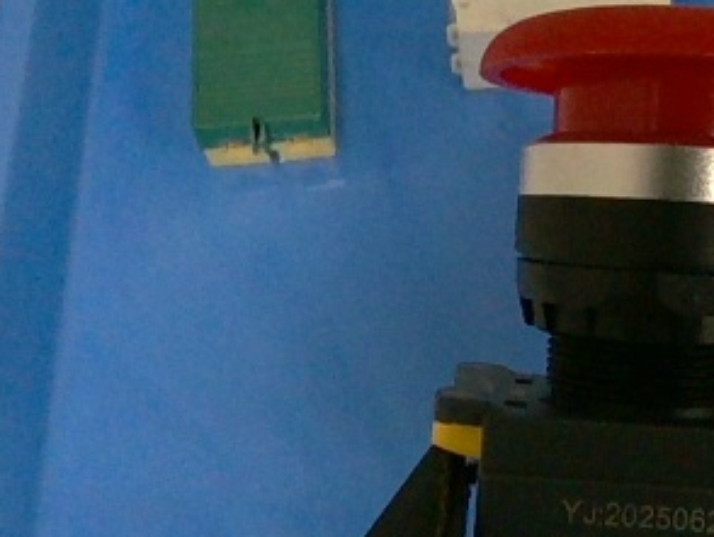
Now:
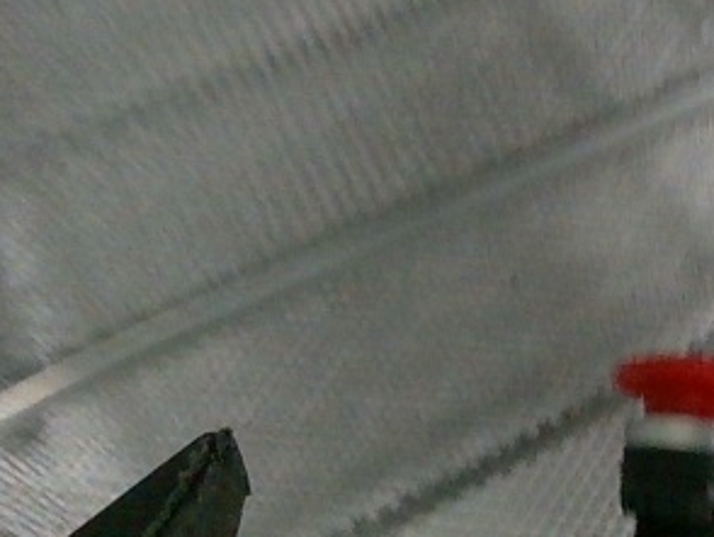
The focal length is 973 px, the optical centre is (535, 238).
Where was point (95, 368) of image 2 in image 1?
out of view
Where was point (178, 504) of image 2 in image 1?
on the gripper
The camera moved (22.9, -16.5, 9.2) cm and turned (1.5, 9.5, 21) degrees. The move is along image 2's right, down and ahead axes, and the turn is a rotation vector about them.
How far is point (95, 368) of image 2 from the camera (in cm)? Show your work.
Match in image 1: out of view, so can't triangulate
Depth by eye ≈ 16.6 cm
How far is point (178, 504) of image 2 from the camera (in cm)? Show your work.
Match in image 1: it moves with the camera, so can't triangulate
Depth by eye ≈ 8.8 cm
